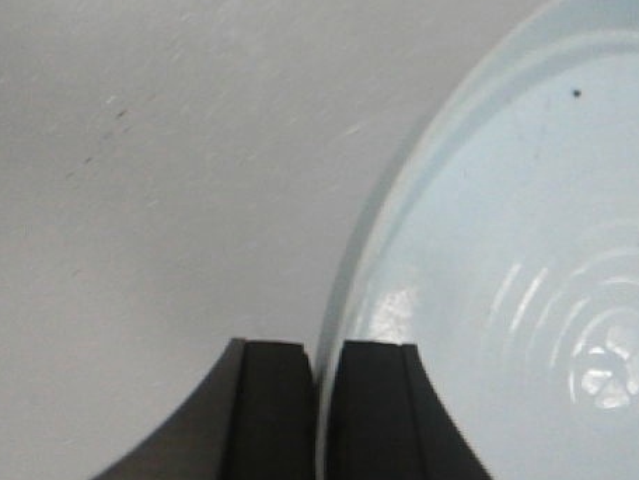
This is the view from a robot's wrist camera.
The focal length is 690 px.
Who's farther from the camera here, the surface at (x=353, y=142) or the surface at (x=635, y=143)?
The surface at (x=353, y=142)
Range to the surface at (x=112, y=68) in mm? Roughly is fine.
Approx. 226 millimeters
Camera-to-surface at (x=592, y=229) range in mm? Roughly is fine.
Approx. 158 millimeters
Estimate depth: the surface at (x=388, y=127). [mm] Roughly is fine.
Approx. 241 millimeters
